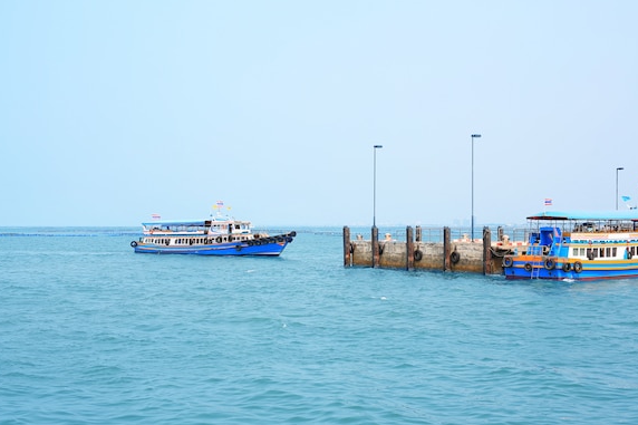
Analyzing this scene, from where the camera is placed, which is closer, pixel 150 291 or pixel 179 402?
pixel 179 402

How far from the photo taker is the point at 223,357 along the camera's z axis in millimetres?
26816

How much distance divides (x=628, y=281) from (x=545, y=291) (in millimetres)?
10616

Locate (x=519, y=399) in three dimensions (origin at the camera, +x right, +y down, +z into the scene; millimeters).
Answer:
(6003, 5620, 20520)

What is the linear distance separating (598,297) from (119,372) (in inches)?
1269

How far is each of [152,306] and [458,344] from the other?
2225 cm

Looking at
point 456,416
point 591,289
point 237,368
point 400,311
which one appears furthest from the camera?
point 591,289

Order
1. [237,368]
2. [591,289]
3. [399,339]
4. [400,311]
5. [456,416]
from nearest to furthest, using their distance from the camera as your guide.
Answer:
1. [456,416]
2. [237,368]
3. [399,339]
4. [400,311]
5. [591,289]

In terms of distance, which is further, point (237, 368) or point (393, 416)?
point (237, 368)

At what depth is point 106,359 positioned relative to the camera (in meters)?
26.6

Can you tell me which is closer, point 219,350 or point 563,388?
point 563,388

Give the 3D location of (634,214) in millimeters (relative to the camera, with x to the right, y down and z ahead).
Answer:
(27701, 200, 60109)

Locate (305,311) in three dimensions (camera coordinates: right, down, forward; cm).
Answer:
(-82, 586, 4029)

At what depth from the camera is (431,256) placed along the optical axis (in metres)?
63.6

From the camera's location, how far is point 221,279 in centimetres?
6406

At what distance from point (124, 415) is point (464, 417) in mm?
9470

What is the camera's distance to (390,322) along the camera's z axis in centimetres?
3543

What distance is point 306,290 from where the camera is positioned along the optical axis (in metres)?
53.2

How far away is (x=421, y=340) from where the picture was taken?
98.9 ft

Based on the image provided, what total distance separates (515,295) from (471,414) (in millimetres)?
28776

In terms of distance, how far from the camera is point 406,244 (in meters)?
65.4

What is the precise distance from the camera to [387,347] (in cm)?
2861

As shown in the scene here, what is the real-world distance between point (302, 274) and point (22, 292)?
2720 centimetres
